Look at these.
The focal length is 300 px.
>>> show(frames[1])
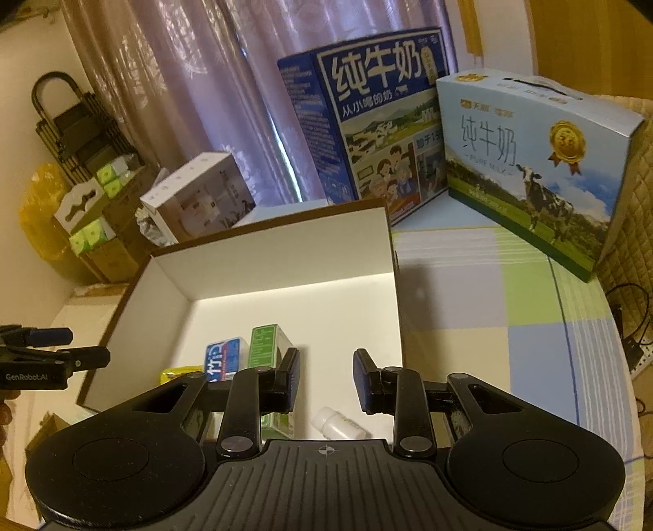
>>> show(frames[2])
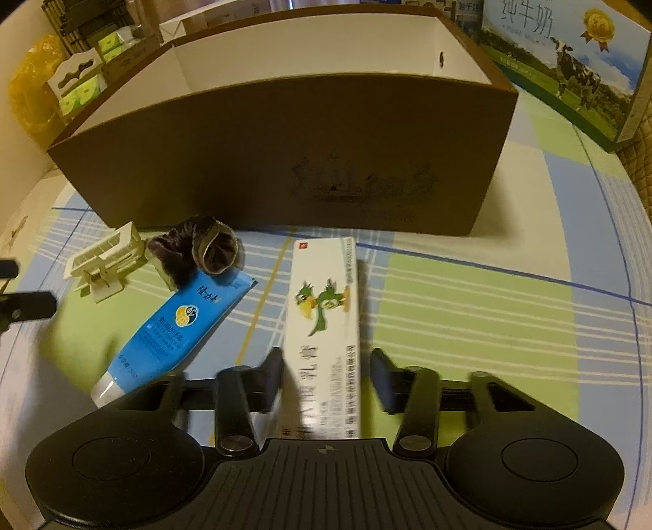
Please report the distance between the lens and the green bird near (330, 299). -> 6.6 inches
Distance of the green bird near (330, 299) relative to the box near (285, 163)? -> 3.3 inches
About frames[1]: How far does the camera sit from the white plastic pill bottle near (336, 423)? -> 10.9 inches
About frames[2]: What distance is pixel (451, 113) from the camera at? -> 4.9 inches
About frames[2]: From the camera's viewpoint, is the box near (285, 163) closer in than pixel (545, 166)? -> yes
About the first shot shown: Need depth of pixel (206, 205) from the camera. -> 21.1 inches
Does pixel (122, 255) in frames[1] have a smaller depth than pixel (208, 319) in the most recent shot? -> no
